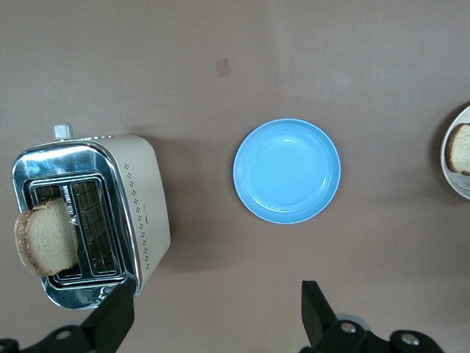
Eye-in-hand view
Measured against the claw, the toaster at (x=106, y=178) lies left.
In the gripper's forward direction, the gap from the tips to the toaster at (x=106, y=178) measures 22.0 cm.
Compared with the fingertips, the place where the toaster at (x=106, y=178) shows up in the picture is higher.
